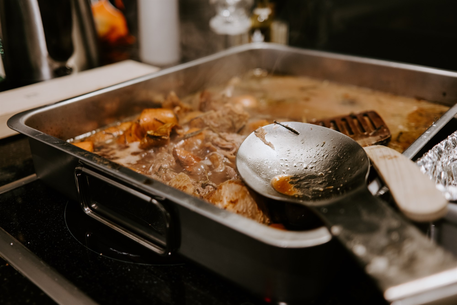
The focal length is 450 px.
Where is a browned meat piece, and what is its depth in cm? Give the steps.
Pixel: (236, 200)
Opposite edges: (216, 189), (269, 219)
Apparent size = √((269 - 216)² + (219 - 189)²) = 61 px
Real size ≈ 4.2 cm
Depth = focal length · real size / apparent size = 450 · 4.2 / 61 = 31.0 cm
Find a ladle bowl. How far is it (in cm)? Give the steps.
Pixel: (303, 162)
Opposite edges: (236, 156), (368, 167)
Apparent size = √((368 - 236)² + (167 - 156)²) = 132 px
Real size ≈ 10.1 cm
Depth = focal length · real size / apparent size = 450 · 10.1 / 132 = 34.4 cm
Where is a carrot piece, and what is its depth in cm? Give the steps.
Pixel: (156, 118)
Opposite edges: (139, 121), (175, 115)
Apparent size = √((175 - 139)² + (121 - 115)²) = 36 px
Real size ≈ 3.6 cm
Depth = focal length · real size / apparent size = 450 · 3.6 / 36 = 45.0 cm
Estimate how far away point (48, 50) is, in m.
0.593
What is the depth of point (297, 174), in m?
0.339
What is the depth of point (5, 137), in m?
0.474
